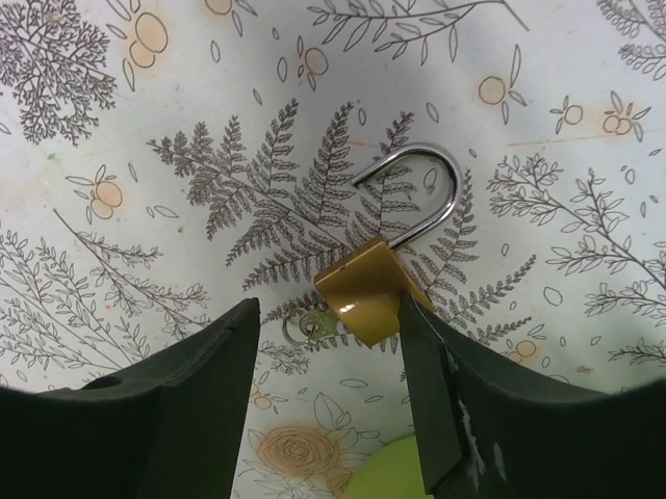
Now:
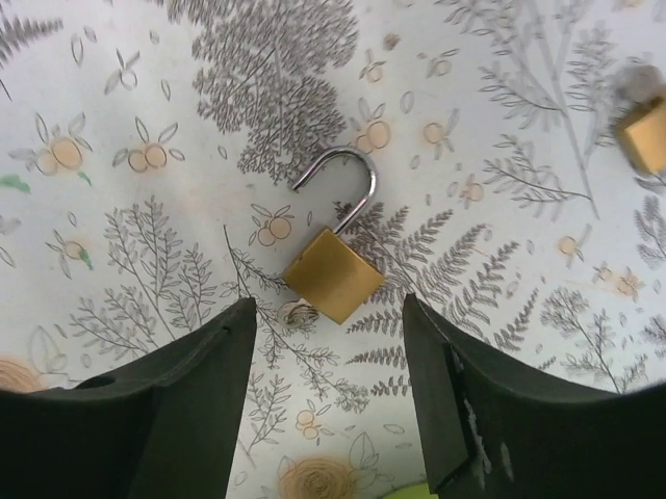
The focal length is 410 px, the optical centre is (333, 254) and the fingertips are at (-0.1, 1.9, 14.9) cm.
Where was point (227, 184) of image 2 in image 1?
[29, 163]
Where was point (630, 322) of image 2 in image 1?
[644, 175]
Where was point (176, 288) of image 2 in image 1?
[52, 289]
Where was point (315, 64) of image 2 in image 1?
out of view
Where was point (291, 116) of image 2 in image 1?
[43, 53]
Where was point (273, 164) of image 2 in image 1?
[59, 122]
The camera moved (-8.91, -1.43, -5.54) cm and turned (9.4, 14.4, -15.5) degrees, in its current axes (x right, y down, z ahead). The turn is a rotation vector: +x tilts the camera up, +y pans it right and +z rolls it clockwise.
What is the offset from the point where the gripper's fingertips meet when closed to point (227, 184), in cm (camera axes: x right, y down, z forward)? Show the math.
Same point in image 1: (29, 163)
Lens distortion: small
With the camera's turn undone = (29, 163) rotated by (-9.4, -14.4, 15.5) degrees = (-112, 109)
Parallax in x = -112 - 227 = -339 px
Pixels from centre = -112 - 333 = -445 px
Depth = (focal length * move right - pixels from centre * move ahead) / parallax = (410 * (-8.91) - (-445) * (-5.54)) / (-339) = (-3653.1 - 2465.3) / (-339) = -6118.4 / (-339) = 18.0 cm
Right of the camera = (x - centre x) * depth / focal length = (227 - 333) * 18.0 / 410 = -4.7 cm
Down from the camera = (y - centre y) * depth / focal length = (184 - 254) * 18.0 / 410 = -3.1 cm
From the fingertips = (right, down, depth) - fingertips = (-4.7, -3.1, 18.0) - (-0.1, 1.9, 14.9) = (-4.6, -5.0, 3.1) cm
Between the fingers? no
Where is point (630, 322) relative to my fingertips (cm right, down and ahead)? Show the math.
Same point in image 1: (644, 175)
Lens distortion: small
With the camera's turn undone = (644, 175) rotated by (-9.4, -14.4, 15.5) degrees = (505, 310)
Parallax in x = 505 - 630 = -125 px
Pixels from centre = 505 - 333 = 172 px
Depth = (focal length * move right - pixels from centre * move ahead) / parallax = (410 * (-8.91) - 172 * (-5.54)) / (-125) = (-3653.1 - (-952.88)) / (-125) = -2700.22 / (-125) = 21.6 cm
Right of the camera: about 15.9 cm
Down from the camera: about 3.7 cm
From the fingertips = (right, down, depth) - fingertips = (15.9, 3.7, 21.6) - (-0.1, 1.9, 14.9) = (16.0, 1.8, 6.7) cm
Between the fingers? no
